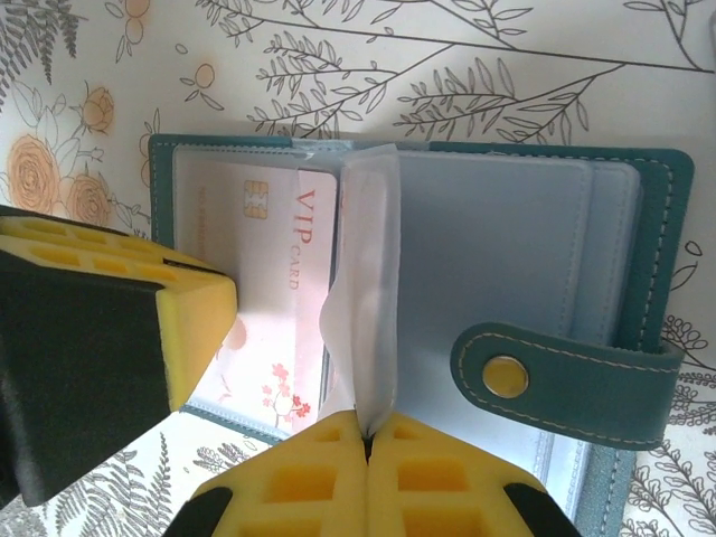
- Are the gripper fingertips closer than 200 millimeters to the card holder at 662,223? Yes or no?
- yes
